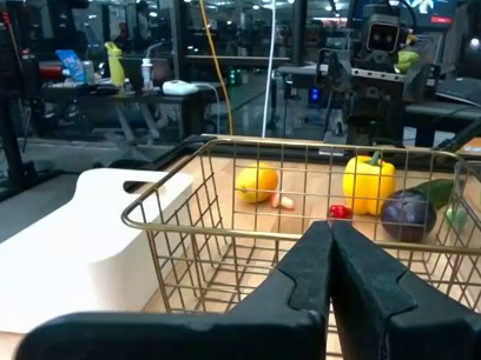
Would lifting the yellow pepper located at (368, 173) straight up in the picture leave it on the right side of the image?
Answer: yes
Suppose the arm on whichever side of the frame is closer handles the red pepper located at (338, 210). Is that the left-side arm?
Answer: no
Is the red pepper located at (338, 210) closer to the image's right edge than to its left edge?
Answer: yes
